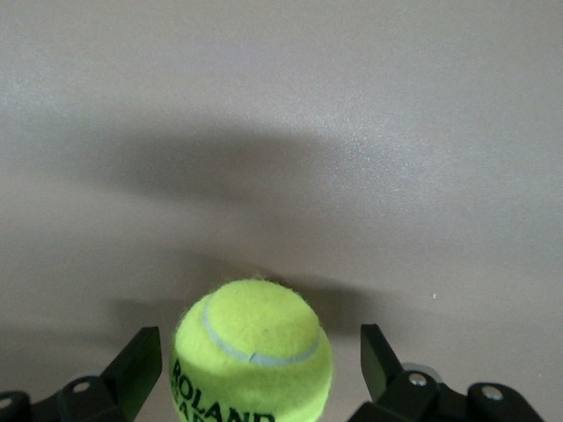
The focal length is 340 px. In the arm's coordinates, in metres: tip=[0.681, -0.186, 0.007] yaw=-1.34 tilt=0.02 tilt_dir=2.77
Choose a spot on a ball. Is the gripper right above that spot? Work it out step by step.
Ball: pixel (251, 358)
Spot straight below the gripper: (261, 336)
Error right in the picture ≈ 0.000 m
Error up in the picture ≈ 0.016 m, after correcting for the viewing angle (in raw pixels, the point is below the landing spot)
Picture right, in the arm's axes = (cos(yaw), sin(yaw)) = (cos(-1.34), sin(-1.34)) = (0.229, -0.973)
Picture up, in the arm's axes = (-sin(yaw), cos(yaw)) = (0.973, 0.229)
Move = error right × picture right + error up × picture up = 0.000 × (0.229, -0.973) + 0.016 × (0.973, 0.229) = (0.016, 0.004) m
Goal = tip + move = (0.681, -0.186) + (0.016, 0.004) = (0.697, -0.182) m
Length of the move = √(0.016² + 0.004²) = 0.016 m
Lined up (within 0.02 m)? 0.016 < 0.02, so yes
